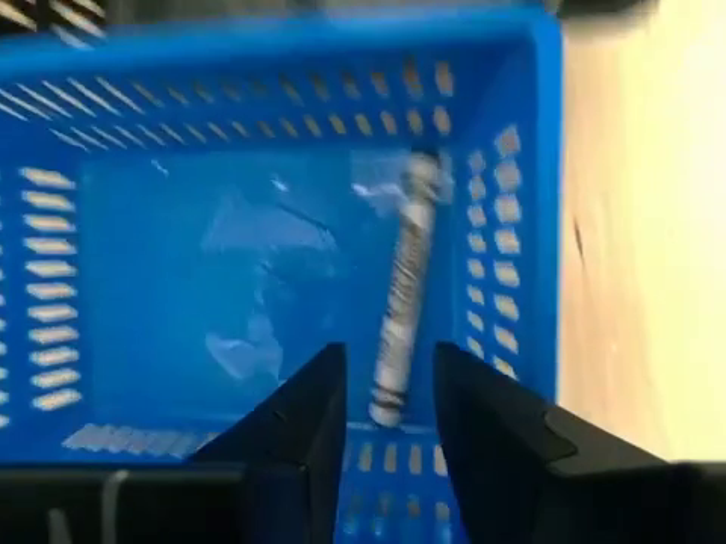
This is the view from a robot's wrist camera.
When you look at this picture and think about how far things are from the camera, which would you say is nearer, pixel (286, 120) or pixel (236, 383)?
Pixel (286, 120), I think.

